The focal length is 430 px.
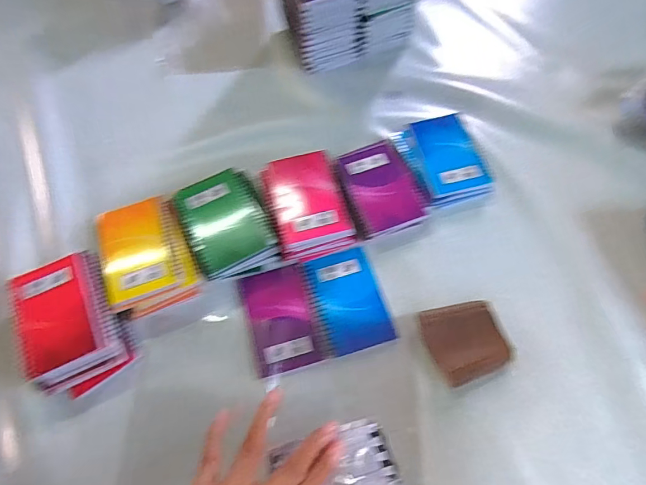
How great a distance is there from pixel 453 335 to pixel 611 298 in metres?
0.21

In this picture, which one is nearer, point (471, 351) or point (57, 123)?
point (471, 351)

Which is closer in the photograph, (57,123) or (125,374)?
(125,374)

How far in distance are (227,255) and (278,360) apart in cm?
14.1

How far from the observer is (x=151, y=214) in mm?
551

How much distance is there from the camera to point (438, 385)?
484 millimetres

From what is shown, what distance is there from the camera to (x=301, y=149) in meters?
0.66

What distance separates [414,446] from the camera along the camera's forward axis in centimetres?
46.2

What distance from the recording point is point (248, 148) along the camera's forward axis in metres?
0.66

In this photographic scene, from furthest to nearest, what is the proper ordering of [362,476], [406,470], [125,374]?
[125,374]
[406,470]
[362,476]

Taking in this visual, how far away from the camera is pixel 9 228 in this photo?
0.61m

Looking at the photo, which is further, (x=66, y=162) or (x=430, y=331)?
(x=66, y=162)

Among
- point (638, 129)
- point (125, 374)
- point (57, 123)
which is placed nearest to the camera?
point (125, 374)

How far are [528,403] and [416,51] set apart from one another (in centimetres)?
59.2

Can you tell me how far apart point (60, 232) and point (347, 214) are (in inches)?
15.50

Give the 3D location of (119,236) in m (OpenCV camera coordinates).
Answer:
(-0.258, -0.007, 0.540)

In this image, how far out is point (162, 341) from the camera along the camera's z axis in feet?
1.69

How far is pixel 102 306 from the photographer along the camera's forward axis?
19.35 inches

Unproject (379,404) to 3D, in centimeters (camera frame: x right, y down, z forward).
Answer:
(6.4, 18.3, 48.3)

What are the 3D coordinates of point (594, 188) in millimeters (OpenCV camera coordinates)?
(371, -74, 584)

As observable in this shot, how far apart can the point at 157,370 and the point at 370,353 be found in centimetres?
25.3

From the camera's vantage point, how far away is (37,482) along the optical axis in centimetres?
44.9

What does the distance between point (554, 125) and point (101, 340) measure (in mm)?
669
